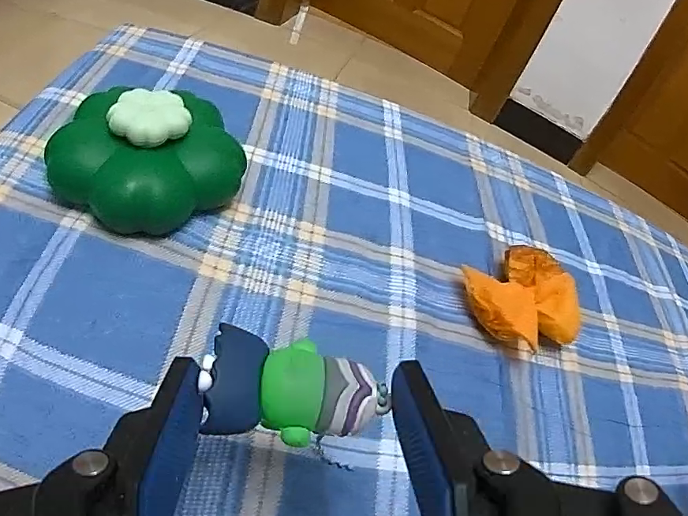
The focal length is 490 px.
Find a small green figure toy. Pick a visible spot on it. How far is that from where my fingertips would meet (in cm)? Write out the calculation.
Where the fingertips would meet: at (303, 372), depth ≈ 13.1 cm
Small green figure toy: at (293, 391), depth ≈ 11.4 cm
Ahead = object depth − fingertip depth = 11.4 − 13.1 = -1.7 cm
Right of the fingertips ≈ -0.2 cm
Down from the fingertips ≈ 0.0 cm
Straight-line distance = √(ahead² + right² + down²) = √((-1.7)² + (-0.2)² + 0.0²) = 1.7 cm
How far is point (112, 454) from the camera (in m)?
0.076
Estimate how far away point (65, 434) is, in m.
0.141
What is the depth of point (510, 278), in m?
0.241
